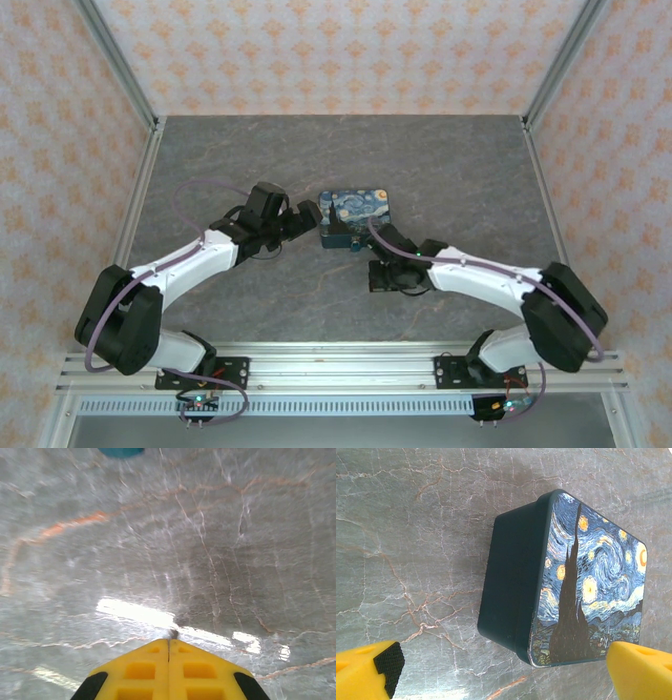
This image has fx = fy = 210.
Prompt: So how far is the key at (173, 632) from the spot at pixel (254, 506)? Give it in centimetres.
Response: 8.7

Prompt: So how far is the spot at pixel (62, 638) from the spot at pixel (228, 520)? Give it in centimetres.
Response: 14.1

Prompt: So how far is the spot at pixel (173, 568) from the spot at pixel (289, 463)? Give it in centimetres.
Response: 8.0

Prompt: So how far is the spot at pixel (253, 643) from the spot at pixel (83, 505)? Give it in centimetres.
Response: 13.4

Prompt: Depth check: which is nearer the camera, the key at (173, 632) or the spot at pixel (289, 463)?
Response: spot at pixel (289, 463)

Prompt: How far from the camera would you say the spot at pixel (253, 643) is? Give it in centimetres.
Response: 11.8

